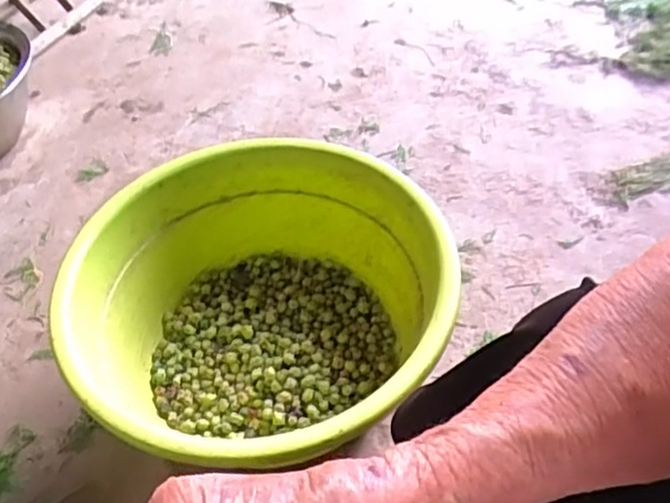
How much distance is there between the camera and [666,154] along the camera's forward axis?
1.064 meters

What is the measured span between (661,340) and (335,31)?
123.3cm

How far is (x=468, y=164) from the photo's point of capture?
3.528ft

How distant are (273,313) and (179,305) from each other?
0.139 metres

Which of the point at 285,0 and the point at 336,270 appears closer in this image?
the point at 336,270

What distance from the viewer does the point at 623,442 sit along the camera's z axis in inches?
9.40

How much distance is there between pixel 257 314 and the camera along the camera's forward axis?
848 millimetres

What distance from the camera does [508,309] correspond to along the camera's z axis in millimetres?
871

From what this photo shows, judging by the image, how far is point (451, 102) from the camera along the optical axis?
119.9 cm

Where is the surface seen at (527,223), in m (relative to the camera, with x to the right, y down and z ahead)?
(0.301, -0.044, 0.983)

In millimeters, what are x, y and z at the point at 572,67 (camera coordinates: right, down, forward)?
(470, -365, 1247)

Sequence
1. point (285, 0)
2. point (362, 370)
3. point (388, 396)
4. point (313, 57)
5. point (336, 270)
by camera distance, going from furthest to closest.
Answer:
point (285, 0) → point (313, 57) → point (336, 270) → point (362, 370) → point (388, 396)

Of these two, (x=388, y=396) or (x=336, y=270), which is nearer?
(x=388, y=396)

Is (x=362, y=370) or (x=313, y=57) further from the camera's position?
(x=313, y=57)

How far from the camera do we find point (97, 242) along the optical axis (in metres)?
0.750

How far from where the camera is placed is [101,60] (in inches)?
53.29

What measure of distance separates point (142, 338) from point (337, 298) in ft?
0.891

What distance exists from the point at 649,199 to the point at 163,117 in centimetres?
88.6

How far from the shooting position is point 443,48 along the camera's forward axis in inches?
50.76

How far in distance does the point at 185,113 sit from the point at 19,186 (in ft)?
1.114

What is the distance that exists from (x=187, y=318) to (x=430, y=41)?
83.4cm

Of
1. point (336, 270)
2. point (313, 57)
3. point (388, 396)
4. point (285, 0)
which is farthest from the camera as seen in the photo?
point (285, 0)

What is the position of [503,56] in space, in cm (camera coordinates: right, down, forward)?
(34.9, -40.4, 129.4)
